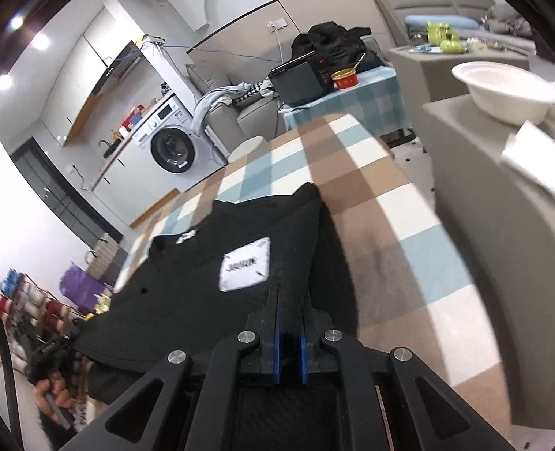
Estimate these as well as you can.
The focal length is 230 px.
### Taking depth into account, what's the distance between the surface at <372, 360> and the surface at <139, 166> in m?
2.85

### Taking depth into account, what's the distance between the surface at <240, 216> and the surface at <243, 119> in m?
1.55

### Taking depth into account, what's the distance between the surface at <164, 97> and the surface at <278, 58> in m?
1.26

### Along the viewing direction, how far away is the surface at <240, 216> in m?
0.32

### How far is the surface at <278, 58> from where the picture was taken in m?
1.98

